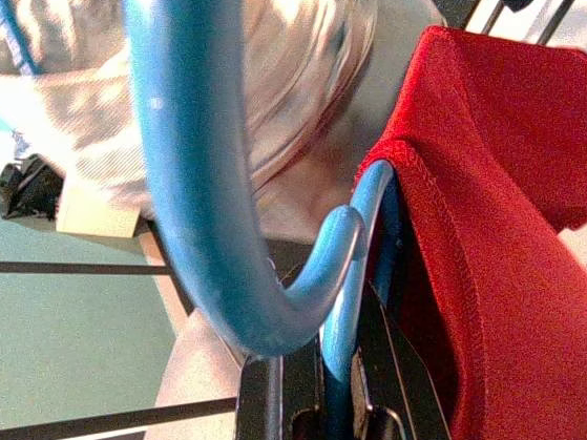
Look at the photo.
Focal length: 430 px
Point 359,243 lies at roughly 72 millimetres from the camera.
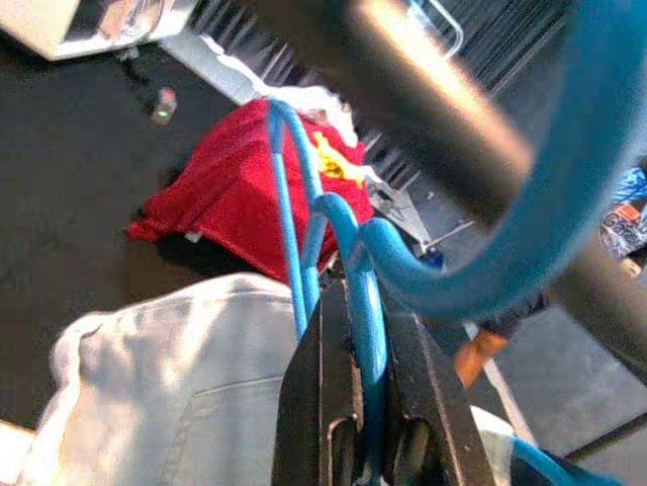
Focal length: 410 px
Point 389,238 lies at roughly 69 millimetres from the camera.
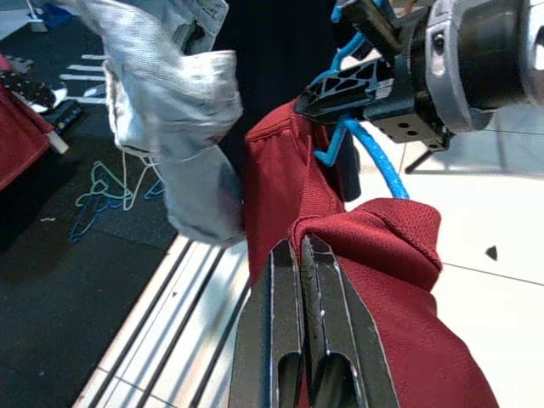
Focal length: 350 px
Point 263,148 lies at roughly 304 millimetres from the camera.
